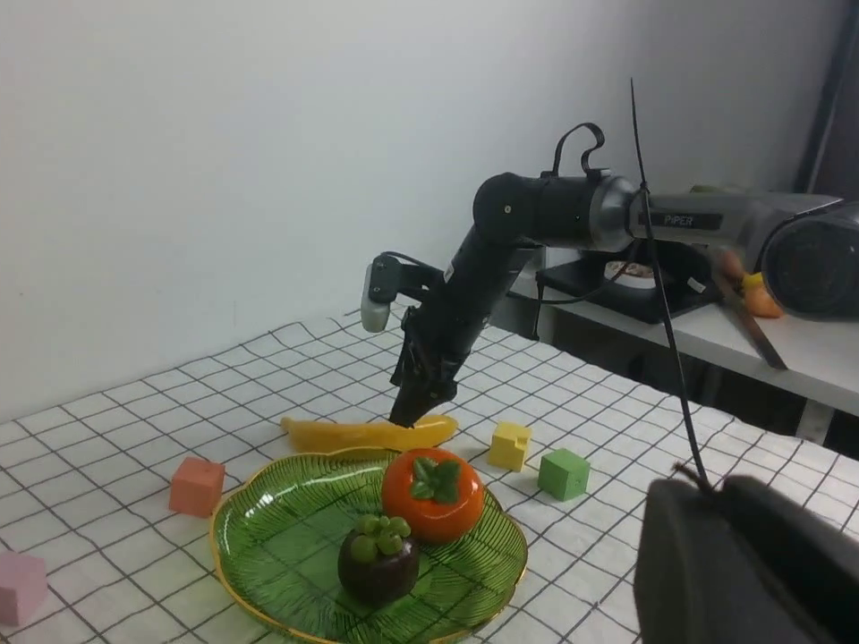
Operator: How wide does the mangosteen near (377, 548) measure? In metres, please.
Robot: It's about 0.06 m across.
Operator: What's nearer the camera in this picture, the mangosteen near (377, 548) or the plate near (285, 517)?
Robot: The mangosteen, I think.
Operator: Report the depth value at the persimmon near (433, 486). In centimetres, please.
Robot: The camera is 68 cm from the persimmon near (433, 486).
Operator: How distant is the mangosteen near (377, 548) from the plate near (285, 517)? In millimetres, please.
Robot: roughly 127 mm
